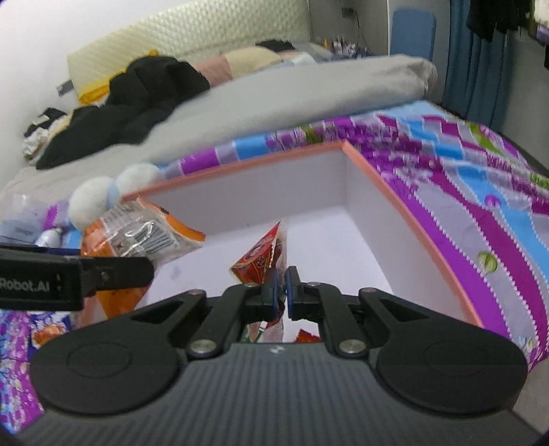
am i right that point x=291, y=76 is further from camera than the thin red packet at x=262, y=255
Yep
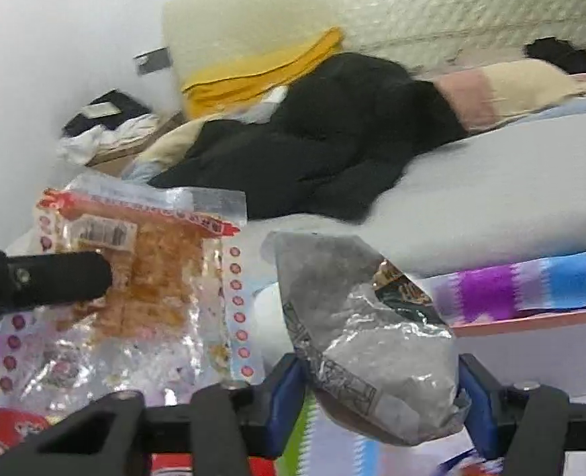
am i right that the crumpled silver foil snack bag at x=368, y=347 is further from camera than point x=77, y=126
Nope
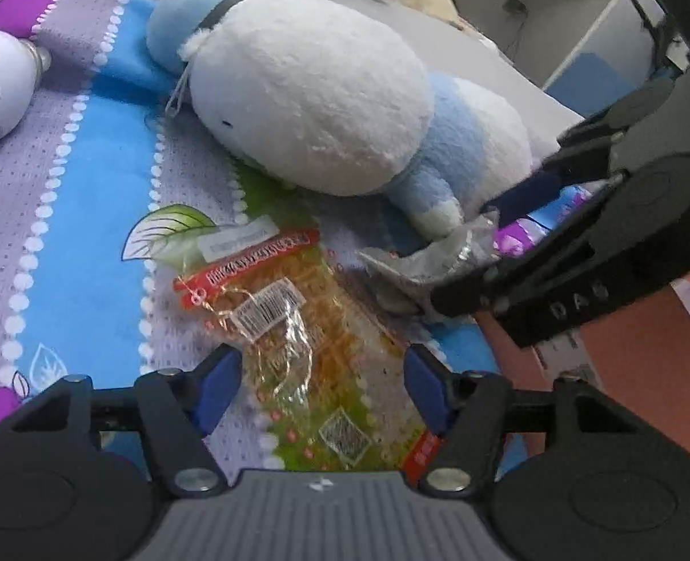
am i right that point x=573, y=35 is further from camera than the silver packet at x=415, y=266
Yep
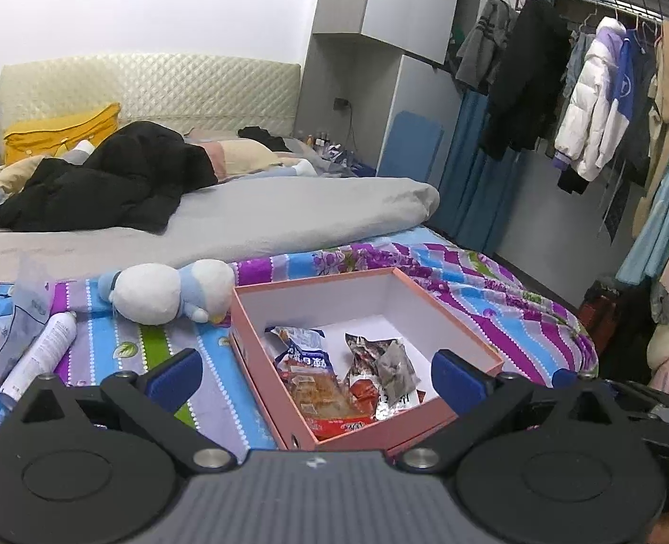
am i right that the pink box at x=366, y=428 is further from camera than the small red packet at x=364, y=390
Nope
